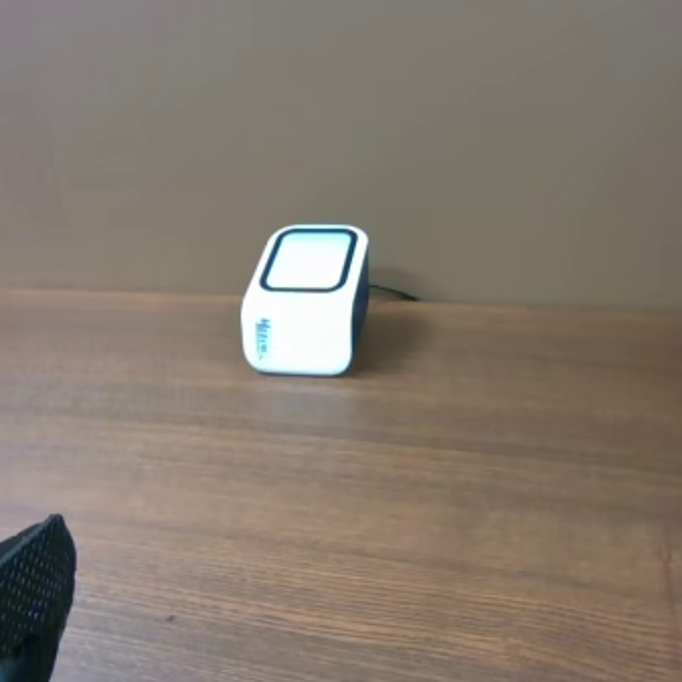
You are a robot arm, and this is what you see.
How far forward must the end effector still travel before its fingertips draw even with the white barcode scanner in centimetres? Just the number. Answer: 41.2
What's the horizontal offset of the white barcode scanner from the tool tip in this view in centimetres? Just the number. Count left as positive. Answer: +6.8
